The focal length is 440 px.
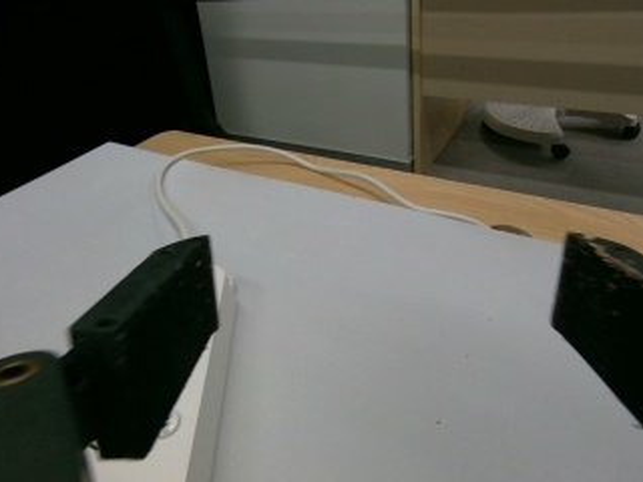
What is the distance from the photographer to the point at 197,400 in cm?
24.1

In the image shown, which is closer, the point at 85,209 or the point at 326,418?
the point at 326,418

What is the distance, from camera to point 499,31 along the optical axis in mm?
1245

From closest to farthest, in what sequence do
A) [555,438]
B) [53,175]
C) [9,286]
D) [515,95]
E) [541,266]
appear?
[555,438] < [541,266] < [9,286] < [53,175] < [515,95]

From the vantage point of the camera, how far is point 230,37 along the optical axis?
1641 mm

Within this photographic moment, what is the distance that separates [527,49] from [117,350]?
4.757 ft

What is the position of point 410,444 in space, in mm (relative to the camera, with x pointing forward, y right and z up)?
(234, 49, -111)

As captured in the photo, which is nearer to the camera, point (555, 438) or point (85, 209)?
point (555, 438)

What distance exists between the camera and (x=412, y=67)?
4.605 feet

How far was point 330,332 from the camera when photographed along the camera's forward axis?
309mm

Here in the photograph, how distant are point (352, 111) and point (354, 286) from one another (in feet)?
4.401

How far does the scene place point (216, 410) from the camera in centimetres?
26.0

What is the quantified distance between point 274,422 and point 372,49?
4.572 ft

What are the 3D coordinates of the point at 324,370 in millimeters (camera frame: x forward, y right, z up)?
(283, 2, -84)

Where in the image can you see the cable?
(252, 147)

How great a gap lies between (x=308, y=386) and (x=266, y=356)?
0.040 m

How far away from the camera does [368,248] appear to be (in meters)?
0.381

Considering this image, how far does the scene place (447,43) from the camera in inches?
52.51
